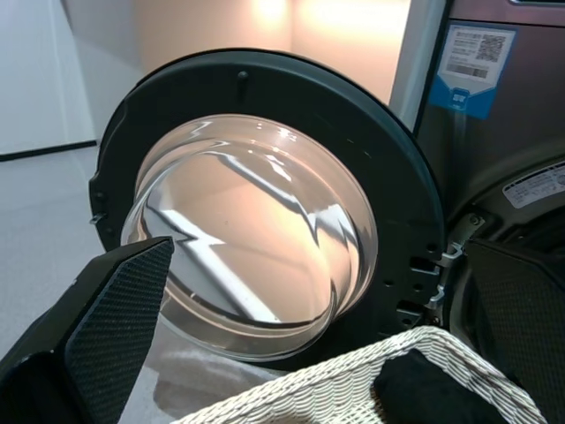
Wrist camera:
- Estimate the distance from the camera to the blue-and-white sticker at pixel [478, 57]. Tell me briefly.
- 296 mm.
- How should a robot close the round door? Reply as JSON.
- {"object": "round door", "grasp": "push on the outer rim, away from the hinge", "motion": "swing it gently about its hinge", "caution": "keep the opening clear"}
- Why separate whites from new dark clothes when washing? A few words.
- To stop dye staining them
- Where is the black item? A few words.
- In the woven basket
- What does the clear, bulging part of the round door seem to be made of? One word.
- Glass
